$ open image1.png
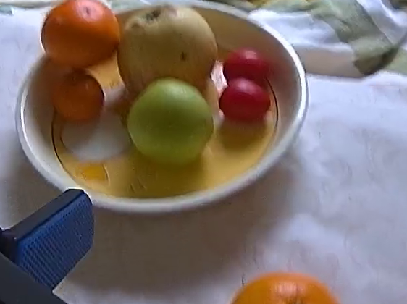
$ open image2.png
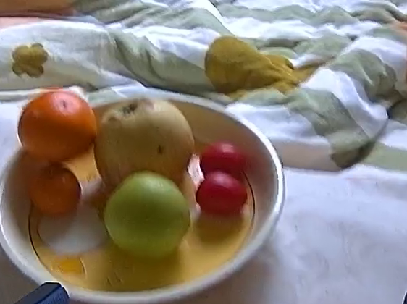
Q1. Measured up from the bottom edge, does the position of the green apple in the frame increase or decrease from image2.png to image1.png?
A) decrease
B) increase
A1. B)

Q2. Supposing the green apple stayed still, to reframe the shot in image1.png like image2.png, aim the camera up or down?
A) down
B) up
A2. B)

